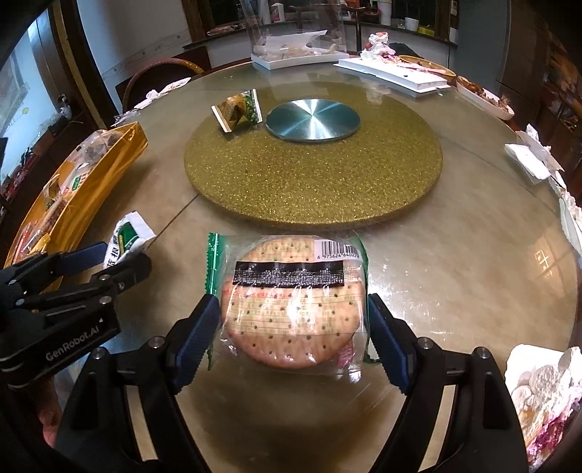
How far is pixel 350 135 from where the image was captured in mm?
223

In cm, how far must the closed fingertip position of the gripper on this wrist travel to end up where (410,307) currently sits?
9.0

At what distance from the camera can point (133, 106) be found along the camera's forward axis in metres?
1.17

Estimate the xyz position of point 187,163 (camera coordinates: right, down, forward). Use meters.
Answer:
(-0.117, -0.089, 0.230)

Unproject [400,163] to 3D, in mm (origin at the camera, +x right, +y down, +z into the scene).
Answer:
(111, -76, 194)

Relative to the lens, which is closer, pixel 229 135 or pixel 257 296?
pixel 257 296

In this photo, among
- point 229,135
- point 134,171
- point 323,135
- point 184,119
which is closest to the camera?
point 323,135

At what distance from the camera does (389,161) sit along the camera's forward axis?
0.642 ft

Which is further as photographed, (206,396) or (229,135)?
(229,135)

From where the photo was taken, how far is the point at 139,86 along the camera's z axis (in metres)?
1.05

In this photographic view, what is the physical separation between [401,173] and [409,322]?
0.13 m

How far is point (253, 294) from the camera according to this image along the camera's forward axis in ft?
0.36

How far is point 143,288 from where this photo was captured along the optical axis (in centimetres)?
17.2

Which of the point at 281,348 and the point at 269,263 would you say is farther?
the point at 269,263

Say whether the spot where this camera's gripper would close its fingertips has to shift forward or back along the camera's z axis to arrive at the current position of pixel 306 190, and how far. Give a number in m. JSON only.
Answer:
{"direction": "forward", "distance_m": 0.056}

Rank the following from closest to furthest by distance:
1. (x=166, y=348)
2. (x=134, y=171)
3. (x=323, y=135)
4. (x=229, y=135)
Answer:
(x=166, y=348) < (x=323, y=135) < (x=229, y=135) < (x=134, y=171)

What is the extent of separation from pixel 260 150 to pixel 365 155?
0.11 meters

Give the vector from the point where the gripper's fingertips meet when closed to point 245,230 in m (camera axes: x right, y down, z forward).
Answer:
(-0.039, -0.044, 0.064)

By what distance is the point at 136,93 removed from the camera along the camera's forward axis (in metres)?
1.09

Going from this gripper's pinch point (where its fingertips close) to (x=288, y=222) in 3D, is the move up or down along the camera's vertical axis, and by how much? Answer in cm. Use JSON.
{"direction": "up", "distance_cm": 5.0}

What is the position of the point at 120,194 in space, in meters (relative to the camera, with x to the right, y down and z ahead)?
(-0.245, -0.066, 0.253)

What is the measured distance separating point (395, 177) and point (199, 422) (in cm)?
25.9

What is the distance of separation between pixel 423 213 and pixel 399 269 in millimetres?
68

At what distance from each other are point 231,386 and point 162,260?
129 millimetres

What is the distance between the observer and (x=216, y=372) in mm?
132

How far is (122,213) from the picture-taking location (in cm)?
23.1

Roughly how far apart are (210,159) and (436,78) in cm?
53.3
